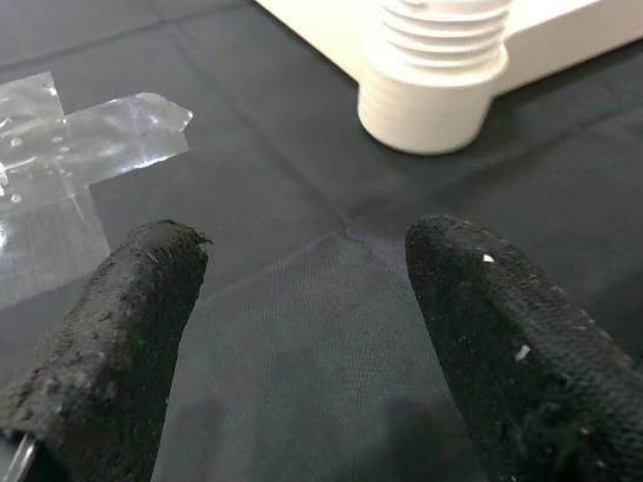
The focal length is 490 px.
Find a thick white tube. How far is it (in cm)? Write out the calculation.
Position in the image: (435, 52)
Edges: (373, 23), (503, 35)
Span in the image = √((503 - 373)² + (35 - 23)²) = 131 px
True span ≈ 4.6 cm
Distance = focal length × true span / span in the image = 490 × 4.6 / 131 = 17.2 cm
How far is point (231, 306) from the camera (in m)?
0.165
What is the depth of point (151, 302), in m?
0.072
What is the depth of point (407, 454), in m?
0.130
